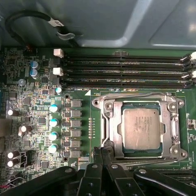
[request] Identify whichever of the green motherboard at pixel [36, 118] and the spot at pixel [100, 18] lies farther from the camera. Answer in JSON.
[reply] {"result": "green motherboard at pixel [36, 118]"}
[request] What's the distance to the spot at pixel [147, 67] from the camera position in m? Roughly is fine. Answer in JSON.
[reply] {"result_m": 0.19}
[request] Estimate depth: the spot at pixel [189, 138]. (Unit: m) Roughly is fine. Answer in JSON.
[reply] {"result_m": 0.18}
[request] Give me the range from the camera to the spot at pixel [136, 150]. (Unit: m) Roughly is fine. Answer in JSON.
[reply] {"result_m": 0.17}
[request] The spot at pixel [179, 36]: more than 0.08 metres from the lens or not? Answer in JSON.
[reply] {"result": true}
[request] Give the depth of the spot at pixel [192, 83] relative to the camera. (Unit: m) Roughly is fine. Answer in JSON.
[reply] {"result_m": 0.18}
